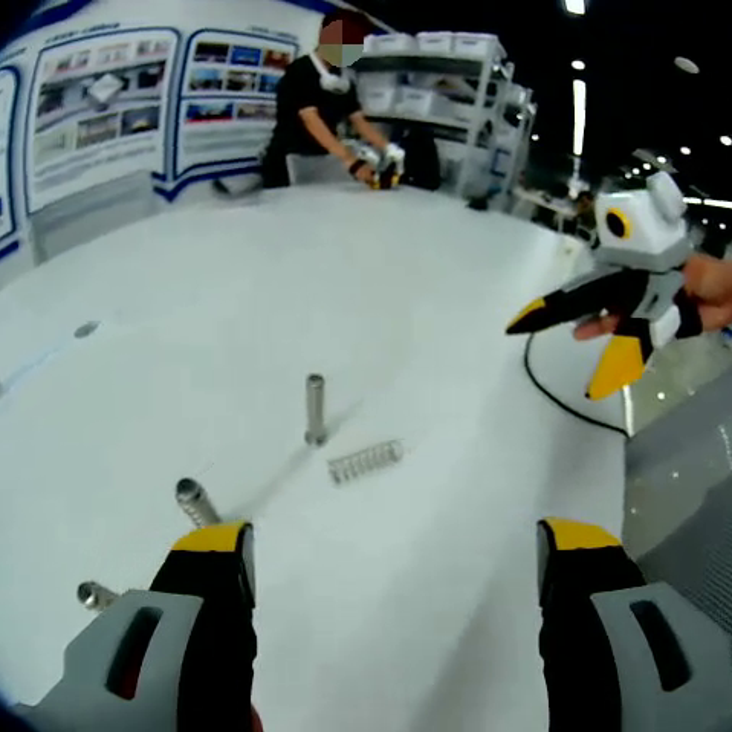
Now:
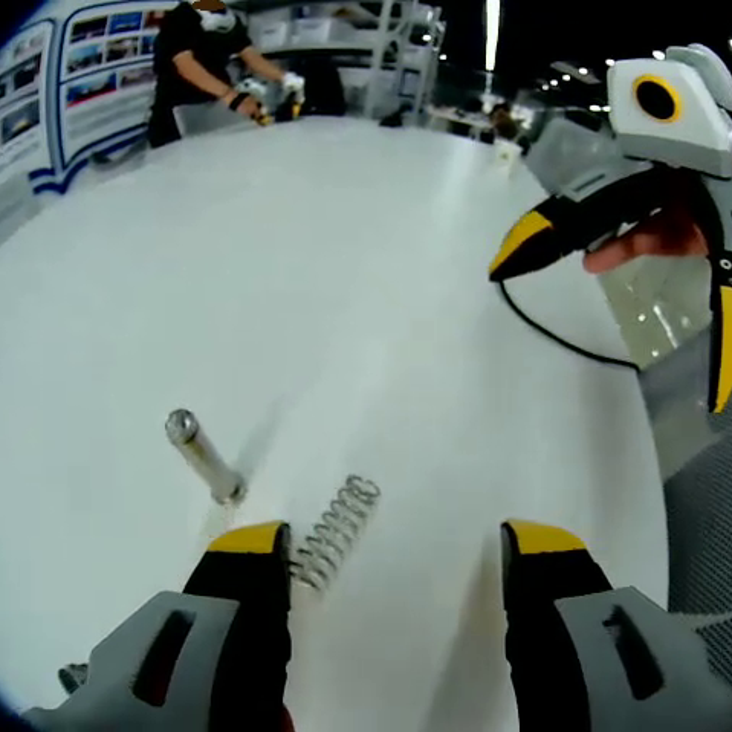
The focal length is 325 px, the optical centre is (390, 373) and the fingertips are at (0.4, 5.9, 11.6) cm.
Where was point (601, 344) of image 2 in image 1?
[597, 411]
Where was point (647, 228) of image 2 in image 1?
[613, 312]
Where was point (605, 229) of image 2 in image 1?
[586, 311]
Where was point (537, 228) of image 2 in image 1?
[535, 307]
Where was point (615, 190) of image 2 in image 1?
[595, 285]
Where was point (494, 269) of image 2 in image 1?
[506, 331]
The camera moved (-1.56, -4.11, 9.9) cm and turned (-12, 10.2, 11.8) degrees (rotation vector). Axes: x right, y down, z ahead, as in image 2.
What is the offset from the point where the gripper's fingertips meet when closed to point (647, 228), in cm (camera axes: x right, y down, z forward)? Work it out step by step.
In image 1: (613, 312)
Lens distortion: too large to triangulate
Depth ≈ 13.1 cm
Right of the camera ≈ 15.0 cm
Down from the camera ≈ -8.5 cm
From the fingertips = (right, down, depth) − fingertips = (15.0, -8.5, 13.1) − (0.4, 5.9, 11.6) = (14.6, -14.4, 1.5) cm
Would closing now pinch that exact spot? no
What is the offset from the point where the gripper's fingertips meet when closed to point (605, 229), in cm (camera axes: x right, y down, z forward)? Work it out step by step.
In image 1: (586, 311)
Lens distortion: too large to triangulate
Depth ≈ 14.3 cm
Right of the camera ≈ 12.4 cm
Down from the camera ≈ -8.3 cm
From the fingertips = (right, down, depth) − fingertips = (12.4, -8.3, 14.3) − (0.4, 5.9, 11.6) = (12.0, -14.2, 2.7) cm
Would closing now pinch that exact spot? no
